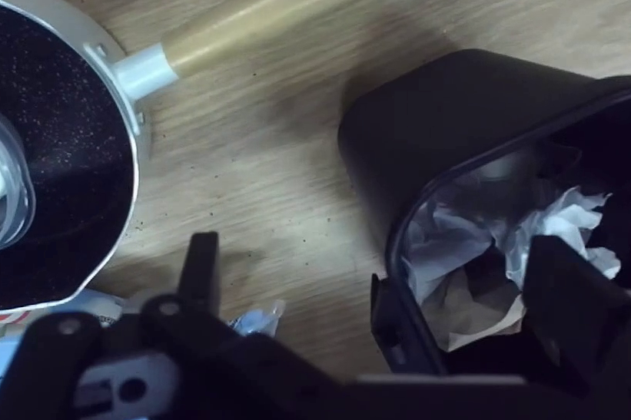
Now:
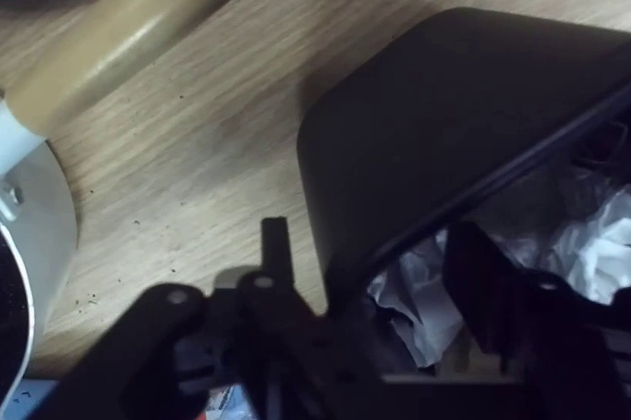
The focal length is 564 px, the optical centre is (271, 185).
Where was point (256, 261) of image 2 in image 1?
[279, 218]
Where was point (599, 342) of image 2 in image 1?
on the gripper
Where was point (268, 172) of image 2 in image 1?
[305, 147]
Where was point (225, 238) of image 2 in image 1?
[259, 195]
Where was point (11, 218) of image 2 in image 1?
[137, 133]
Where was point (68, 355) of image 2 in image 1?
[106, 270]
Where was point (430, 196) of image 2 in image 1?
[478, 145]
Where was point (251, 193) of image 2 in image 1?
[288, 161]
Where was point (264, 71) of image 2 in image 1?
[321, 68]
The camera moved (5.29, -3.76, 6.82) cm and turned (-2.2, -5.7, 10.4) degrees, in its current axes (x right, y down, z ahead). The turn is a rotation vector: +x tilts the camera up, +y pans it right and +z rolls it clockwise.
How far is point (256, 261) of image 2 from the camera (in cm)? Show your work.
Same point in image 1: (279, 218)
Lens distortion: small
Corrected for the turn = (279, 218) rotated by (2.2, 5.7, -10.4) degrees = (339, 189)
Parallax in x = 339 − 256 = 83 px
Pixels from centre = 339 − 271 = 68 px
Depth = (focal length × move right − pixels from centre × move ahead) ÷ parallax = (564 × 5.29 − 68 × 6.82) ÷ 83 = (2983.56 − 463.76) ÷ 83 = 2519.8 ÷ 83 = 30.4 cm
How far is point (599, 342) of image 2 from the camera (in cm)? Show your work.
Same point in image 1: it moves with the camera, so can't triangulate
Depth by eye ≈ 9.7 cm
